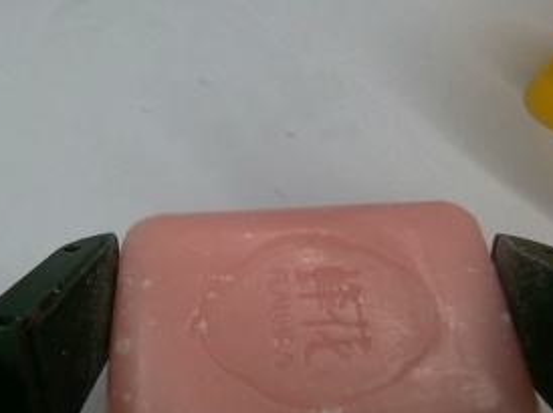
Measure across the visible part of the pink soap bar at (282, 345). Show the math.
Physical size ≈ 6.6 cm
Opposite edges: (110, 354), (514, 333)
Size in pixels = √((514 − 110)² + (354 − 333)²) = 405 px
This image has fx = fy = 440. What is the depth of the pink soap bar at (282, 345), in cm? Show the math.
Distance from the camera = focal length × physical size / size in pixels = 440 × 6.6 / 405 = 7.2 cm
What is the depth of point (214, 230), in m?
0.09
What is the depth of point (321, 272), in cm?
7.5
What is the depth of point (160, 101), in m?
0.15
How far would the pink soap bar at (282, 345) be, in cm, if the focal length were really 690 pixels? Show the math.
Distance from the camera = focal length × physical size / size in pixels = 690 × 6.6 / 405 = 11.2 cm
